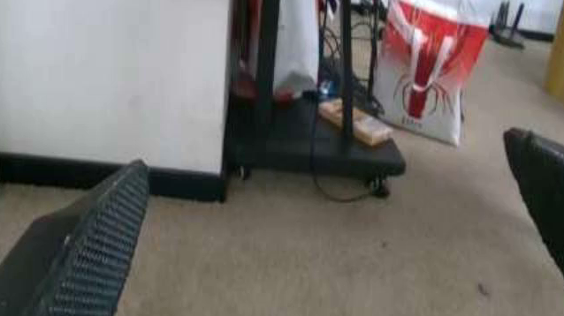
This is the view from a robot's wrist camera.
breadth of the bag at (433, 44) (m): 0.263
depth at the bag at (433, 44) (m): 1.272
